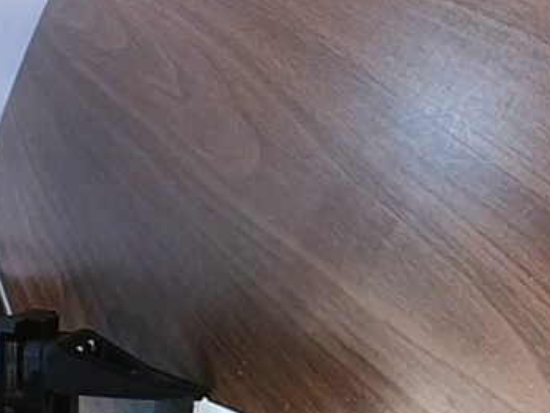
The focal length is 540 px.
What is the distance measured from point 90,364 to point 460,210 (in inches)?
6.79

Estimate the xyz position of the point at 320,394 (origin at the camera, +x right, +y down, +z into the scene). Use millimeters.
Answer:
(18, 77, 210)

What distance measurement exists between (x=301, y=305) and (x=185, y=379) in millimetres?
80

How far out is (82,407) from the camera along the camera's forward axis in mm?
348

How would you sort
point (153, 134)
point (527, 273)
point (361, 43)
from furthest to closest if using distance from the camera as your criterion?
1. point (153, 134)
2. point (361, 43)
3. point (527, 273)

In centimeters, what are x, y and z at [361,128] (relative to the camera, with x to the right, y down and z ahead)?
(3.5, -3.2, 21.8)

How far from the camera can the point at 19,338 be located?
0.229 metres

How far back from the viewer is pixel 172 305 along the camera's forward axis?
0.287 meters

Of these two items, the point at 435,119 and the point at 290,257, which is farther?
the point at 290,257

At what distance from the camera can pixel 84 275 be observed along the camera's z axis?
366 mm

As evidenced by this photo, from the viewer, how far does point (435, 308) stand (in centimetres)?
18.2

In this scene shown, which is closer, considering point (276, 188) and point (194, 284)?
point (276, 188)

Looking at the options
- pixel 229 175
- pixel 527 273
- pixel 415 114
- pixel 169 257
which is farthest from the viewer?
pixel 169 257

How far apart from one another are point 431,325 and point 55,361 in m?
0.163

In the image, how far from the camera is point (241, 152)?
0.266 metres

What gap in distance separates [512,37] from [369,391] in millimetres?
145

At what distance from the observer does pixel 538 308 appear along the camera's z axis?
0.513 feet

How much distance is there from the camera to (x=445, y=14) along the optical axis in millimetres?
199

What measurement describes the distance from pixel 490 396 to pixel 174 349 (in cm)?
17.6

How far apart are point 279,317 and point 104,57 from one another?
27.6cm

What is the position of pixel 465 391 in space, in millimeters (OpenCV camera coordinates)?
(65, 63, 168)

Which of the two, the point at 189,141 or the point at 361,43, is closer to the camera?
the point at 361,43

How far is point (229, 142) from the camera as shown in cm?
27.5
